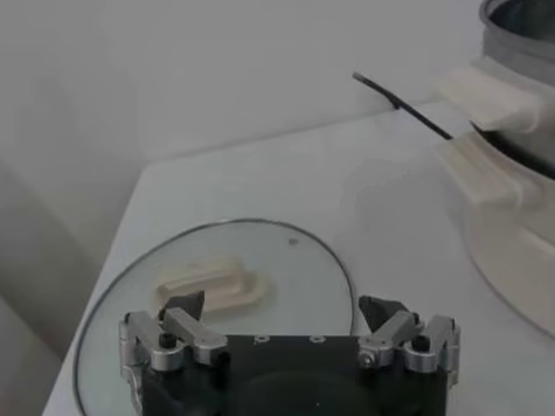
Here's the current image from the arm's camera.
which farther the spot at column 541, row 288 or the spot at column 368, row 228	The spot at column 368, row 228.
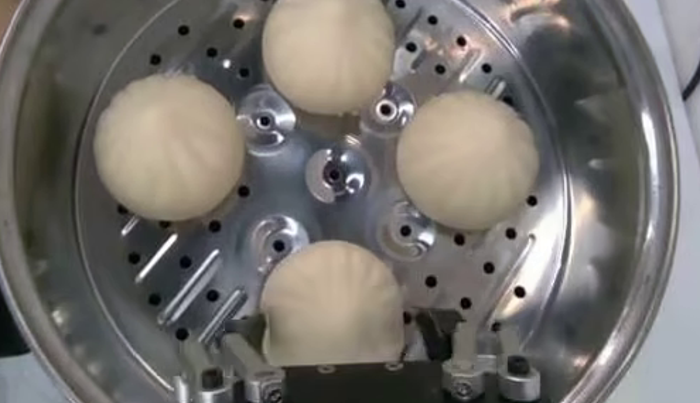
which farther the spot at column 378, row 388 or the spot at column 133, row 269	The spot at column 133, row 269.
